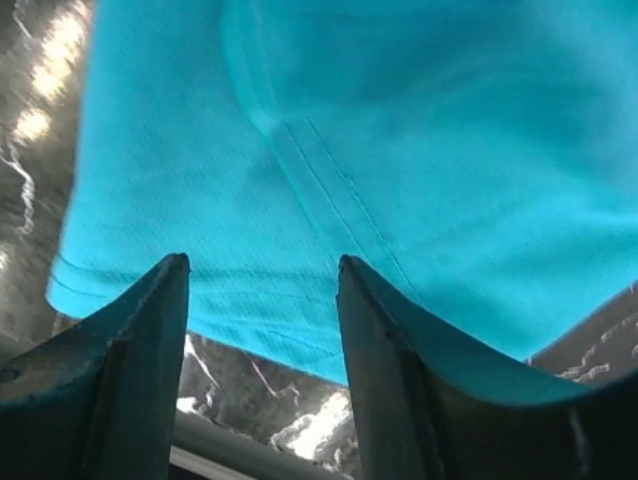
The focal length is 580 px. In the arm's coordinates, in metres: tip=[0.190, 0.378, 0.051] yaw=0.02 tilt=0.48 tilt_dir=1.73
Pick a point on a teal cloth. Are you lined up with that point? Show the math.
Teal cloth: at (433, 54)
Spot straight below the gripper: (269, 215)
Error right in the image ~ 0.045 m
Error up in the image ~ 0.050 m
Image right, in the arm's axes = (cos(yaw), sin(yaw)) = (cos(0.02), sin(0.02)) = (1.000, 0.020)
Image up, in the arm's axes = (-sin(yaw), cos(yaw)) = (-0.020, 1.000)
Move = error right * image right + error up * image up = 0.045 * (1.000, 0.020) + 0.050 * (-0.020, 1.000) = (0.044, 0.051) m
Target = tip + move = (0.190, 0.378) + (0.044, 0.051) = (0.234, 0.429) m
Distance to move = sqrt(0.044**2 + 0.051**2) = 0.067 m
Lined up (within 0.02 m)? 0.067 >= 0.02, so no
